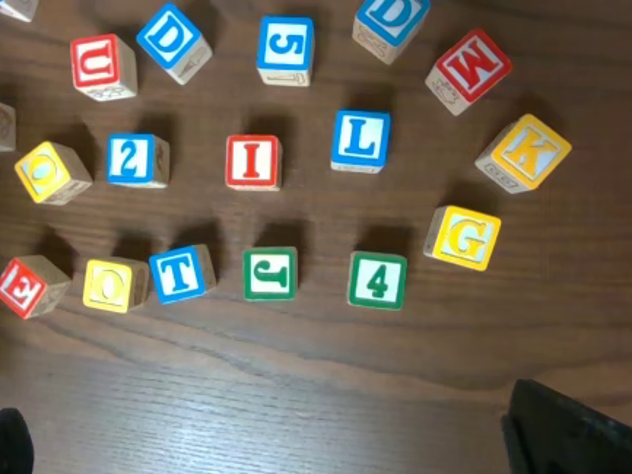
In the comparison between the block at (527,150) and the wooden cube at (31,286), the closer to the camera is the block.
The wooden cube at (31,286) measures 4.0 centimeters across.
By my estimate, the blue-bordered cube at (288,31) is 26.8 centimeters from the camera.
Going straight from the blue-bordered cube at (288,31) to the wooden cube at (31,286) covers 22.2 centimeters.
